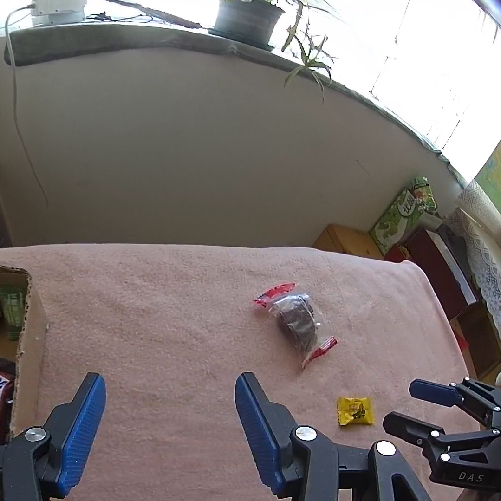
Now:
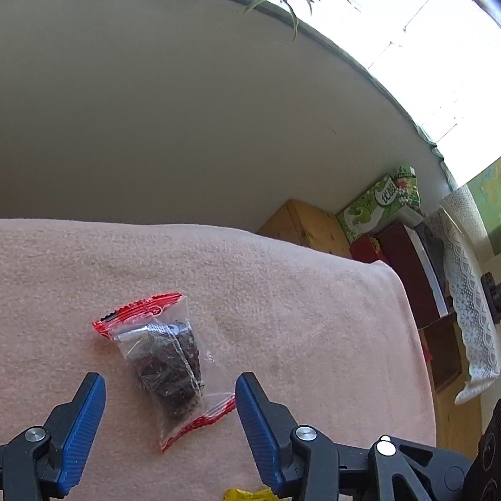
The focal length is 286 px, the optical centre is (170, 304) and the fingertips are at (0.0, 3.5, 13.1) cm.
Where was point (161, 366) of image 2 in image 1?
[297, 316]
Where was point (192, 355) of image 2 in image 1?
[311, 311]
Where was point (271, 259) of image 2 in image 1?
[334, 263]
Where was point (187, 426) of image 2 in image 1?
[313, 355]
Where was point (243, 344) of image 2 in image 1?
[330, 312]
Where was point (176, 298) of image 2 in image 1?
[293, 285]
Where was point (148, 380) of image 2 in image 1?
[291, 325]
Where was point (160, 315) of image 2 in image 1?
[290, 292]
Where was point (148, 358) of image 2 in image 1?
[291, 312]
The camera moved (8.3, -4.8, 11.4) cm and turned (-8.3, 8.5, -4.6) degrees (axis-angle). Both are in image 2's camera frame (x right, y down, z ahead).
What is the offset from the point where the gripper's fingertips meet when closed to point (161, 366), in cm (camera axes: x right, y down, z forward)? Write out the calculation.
Match in image 1: (297, 316)
Lens distortion: too large to triangulate
Estimated depth ≈ 13.8 cm
Right of the camera = (x - centre x) × depth / focal length = (161 - 170) × 13.8 / 286 = -0.4 cm
Down from the camera = (y - centre y) × depth / focal length = (366 - 304) × 13.8 / 286 = 3.0 cm
Offset = (right, down, depth) - fingertips = (-0.4, 3.0, 13.8) - (0.0, 3.5, 13.1) = (-0.4, -0.5, 0.7) cm
Is that point where the fingertips would close? maybe
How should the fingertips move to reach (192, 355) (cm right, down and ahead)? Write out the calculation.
Match in image 1: (311, 311)
Lens distortion: significant, but it mostly cancels in the depth
Corrected for the turn = (311, 311) rotated by (8.3, -8.5, 4.6) degrees = (263, 279)
Disparity in y = 279 - 355 = -76 px
Pixels from centre = 279 - 304 = -25 px
Depth = (focal length × move down - pixels from centre × move ahead) / disparity = (286 × (-4.8) - (-25) × 11.4) / (-76) = (-1372.8 - (-285)) / (-76) = -1087.8 / (-76) = 14.3 cm
Right of the camera = (x - centre x) × depth / focal length = (192 - 170) × 14.3 / 286 = 1.1 cm
Down from the camera = (y - centre y) × depth / focal length = (355 - 304) × 14.3 / 286 = 2.6 cm
Offset = (right, down, depth) - fingertips = (1.1, 2.6, 14.3) - (0.0, 3.5, 13.1) = (1.1, -0.9, 1.2) cm
Is that point where the fingertips would close? maybe
